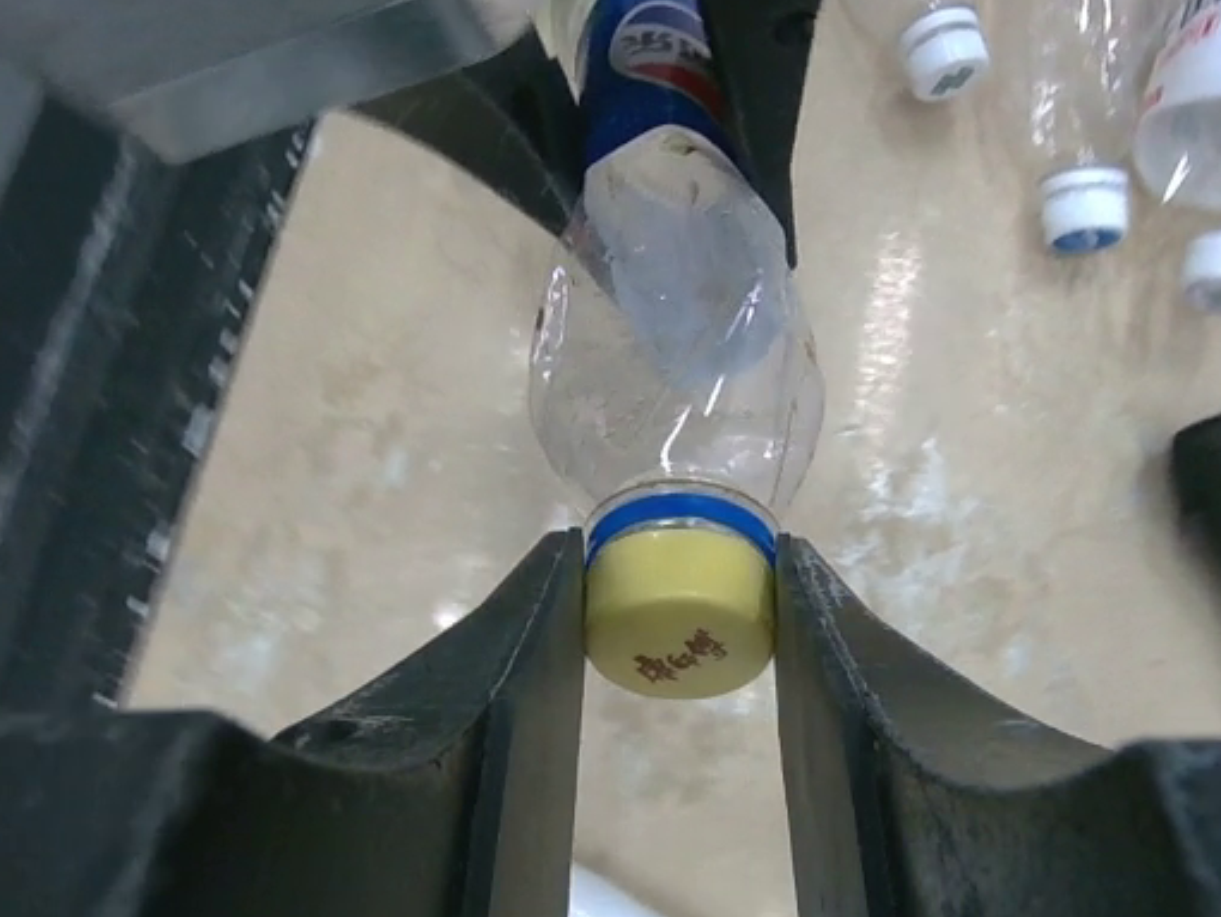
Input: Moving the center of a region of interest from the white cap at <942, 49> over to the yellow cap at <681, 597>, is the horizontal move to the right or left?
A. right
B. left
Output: B
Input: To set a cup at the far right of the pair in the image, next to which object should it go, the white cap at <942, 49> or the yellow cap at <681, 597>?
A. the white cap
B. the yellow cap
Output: A
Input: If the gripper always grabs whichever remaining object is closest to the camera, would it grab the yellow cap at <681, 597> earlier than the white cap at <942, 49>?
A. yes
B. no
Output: A
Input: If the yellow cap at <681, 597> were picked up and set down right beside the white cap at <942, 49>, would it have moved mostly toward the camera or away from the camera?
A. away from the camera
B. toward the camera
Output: A
